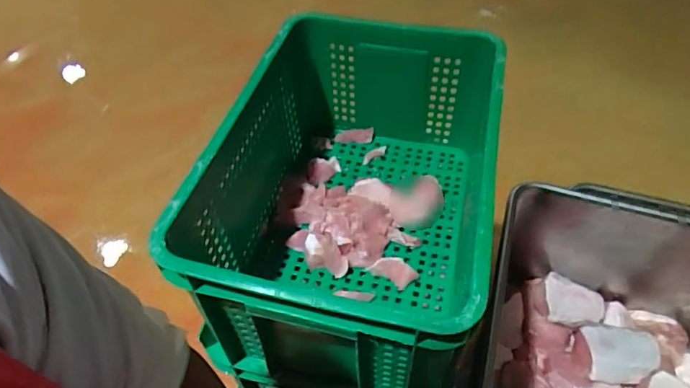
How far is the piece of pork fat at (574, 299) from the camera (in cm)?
110.2
